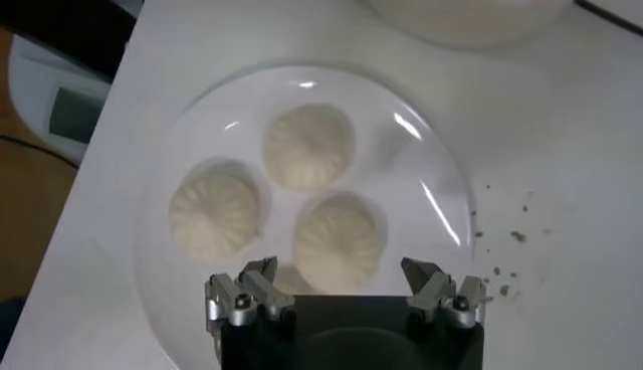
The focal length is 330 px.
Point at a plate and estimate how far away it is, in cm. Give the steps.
Location: (403, 177)
Edge pixels: (134, 258), (440, 142)
Size in pixels = √((440 - 134)² + (258 - 142)²) = 327 px
Actual size ≈ 30.7 cm
Depth = focal length × actual size / size in pixels = 330 × 30.7 / 327 = 31.0 cm
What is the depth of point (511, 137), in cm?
34.8
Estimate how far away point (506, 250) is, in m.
0.336
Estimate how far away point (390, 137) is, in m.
0.327
